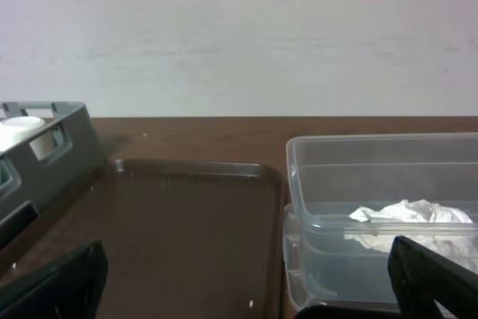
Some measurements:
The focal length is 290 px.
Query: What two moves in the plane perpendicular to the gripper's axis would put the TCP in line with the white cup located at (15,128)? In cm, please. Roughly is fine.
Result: Go 30 cm to the left and 5 cm down.
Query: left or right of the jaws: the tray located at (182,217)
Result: It's left for the tray located at (182,217).
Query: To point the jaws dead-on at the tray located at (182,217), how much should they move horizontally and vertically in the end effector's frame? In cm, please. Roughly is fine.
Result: The sideways and vertical offset from the gripper's axis to the tray located at (182,217) is 7 cm to the left and 14 cm down.
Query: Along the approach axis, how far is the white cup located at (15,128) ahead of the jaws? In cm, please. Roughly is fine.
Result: That'd be 28 cm.
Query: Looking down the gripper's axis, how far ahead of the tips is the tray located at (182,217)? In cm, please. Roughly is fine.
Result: It's 22 cm.
